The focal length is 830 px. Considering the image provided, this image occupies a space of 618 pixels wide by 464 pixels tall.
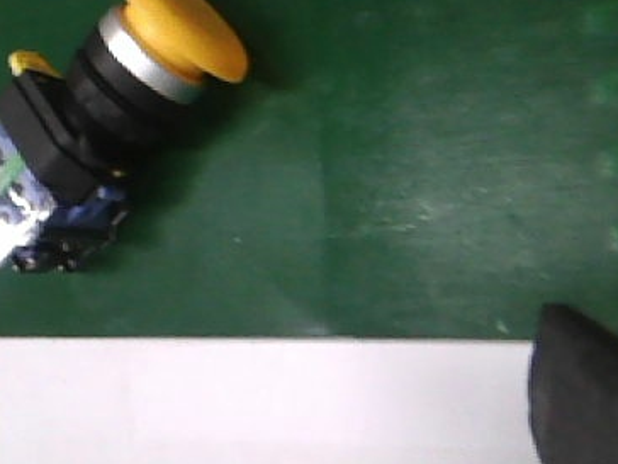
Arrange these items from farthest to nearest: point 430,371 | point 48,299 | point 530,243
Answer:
point 430,371 → point 48,299 → point 530,243

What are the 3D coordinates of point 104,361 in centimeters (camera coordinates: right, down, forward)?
(-7.4, 4.6, 30.3)

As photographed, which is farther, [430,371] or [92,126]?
[430,371]

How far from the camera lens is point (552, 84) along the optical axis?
18.2 cm

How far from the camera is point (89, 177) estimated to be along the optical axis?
0.199 metres

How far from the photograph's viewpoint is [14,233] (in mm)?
205

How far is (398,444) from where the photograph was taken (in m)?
0.259

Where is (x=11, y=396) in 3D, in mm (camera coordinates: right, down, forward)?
(-113, 62, 319)

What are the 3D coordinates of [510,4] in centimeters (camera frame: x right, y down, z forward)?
(4.5, -5.1, 18.6)

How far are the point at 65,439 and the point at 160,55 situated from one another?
0.564 feet

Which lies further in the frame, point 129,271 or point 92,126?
point 129,271

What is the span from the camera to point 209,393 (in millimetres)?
284

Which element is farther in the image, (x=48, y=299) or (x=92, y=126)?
(x=48, y=299)

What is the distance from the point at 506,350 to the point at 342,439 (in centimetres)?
5.7

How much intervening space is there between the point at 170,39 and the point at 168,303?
0.222ft

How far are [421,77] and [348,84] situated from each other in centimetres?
1.8

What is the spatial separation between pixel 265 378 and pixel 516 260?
0.391ft

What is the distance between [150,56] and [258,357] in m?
0.124

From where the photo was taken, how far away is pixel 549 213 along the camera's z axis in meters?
0.180

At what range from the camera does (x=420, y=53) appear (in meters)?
0.193

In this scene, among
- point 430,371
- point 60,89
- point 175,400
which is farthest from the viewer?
point 175,400

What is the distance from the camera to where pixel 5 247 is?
20.6 centimetres

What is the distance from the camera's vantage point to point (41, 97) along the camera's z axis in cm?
19.8
